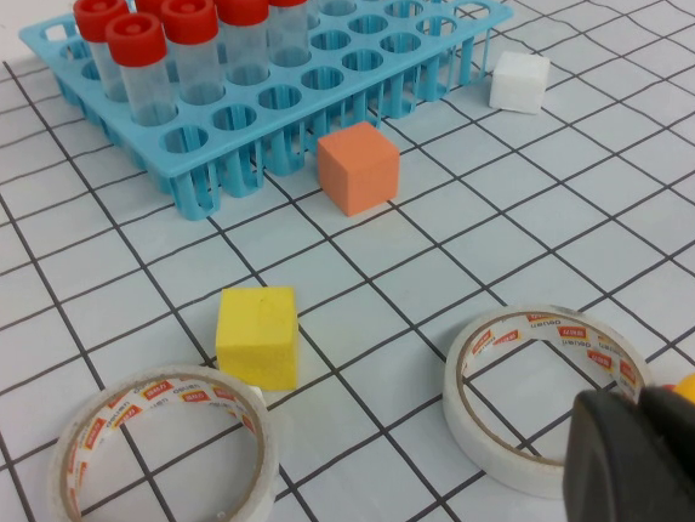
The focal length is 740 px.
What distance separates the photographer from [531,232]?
416 millimetres

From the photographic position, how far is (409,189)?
0.444 m

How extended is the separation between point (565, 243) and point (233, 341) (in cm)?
19.7

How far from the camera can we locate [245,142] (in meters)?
0.405

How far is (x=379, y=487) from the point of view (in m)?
0.308

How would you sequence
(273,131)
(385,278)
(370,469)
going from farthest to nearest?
(273,131) → (385,278) → (370,469)

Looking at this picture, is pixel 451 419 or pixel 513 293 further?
pixel 513 293

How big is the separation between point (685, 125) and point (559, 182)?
0.362ft

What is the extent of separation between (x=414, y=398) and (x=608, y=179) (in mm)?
201

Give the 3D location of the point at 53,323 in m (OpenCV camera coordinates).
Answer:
(-0.147, 0.031, 0.373)

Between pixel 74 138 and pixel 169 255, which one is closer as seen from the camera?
pixel 169 255

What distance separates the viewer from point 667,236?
412 millimetres

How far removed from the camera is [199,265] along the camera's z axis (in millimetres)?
400

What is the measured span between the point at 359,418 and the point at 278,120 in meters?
0.175

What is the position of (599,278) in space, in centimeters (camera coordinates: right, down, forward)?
(13.2, 0.9, 39.0)

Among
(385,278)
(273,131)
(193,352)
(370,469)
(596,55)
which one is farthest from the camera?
(596,55)

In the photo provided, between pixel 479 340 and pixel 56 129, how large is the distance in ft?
1.049

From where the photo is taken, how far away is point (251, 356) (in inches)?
12.68

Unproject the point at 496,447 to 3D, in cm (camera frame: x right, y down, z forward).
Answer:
(6.0, 7.6, 30.2)

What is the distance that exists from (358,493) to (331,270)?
0.425ft

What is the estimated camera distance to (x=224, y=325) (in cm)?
32.5

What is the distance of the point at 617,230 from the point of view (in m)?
0.416

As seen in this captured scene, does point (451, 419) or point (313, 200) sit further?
point (313, 200)
